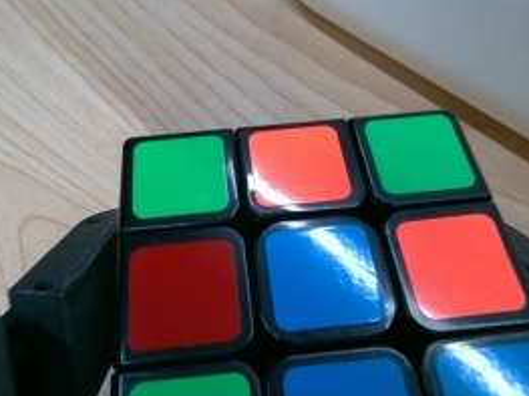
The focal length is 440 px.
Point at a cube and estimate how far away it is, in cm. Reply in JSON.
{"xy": [308, 282], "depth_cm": 5.6}
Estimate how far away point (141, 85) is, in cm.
15.6
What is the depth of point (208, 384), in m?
0.050
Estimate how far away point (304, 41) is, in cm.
16.7
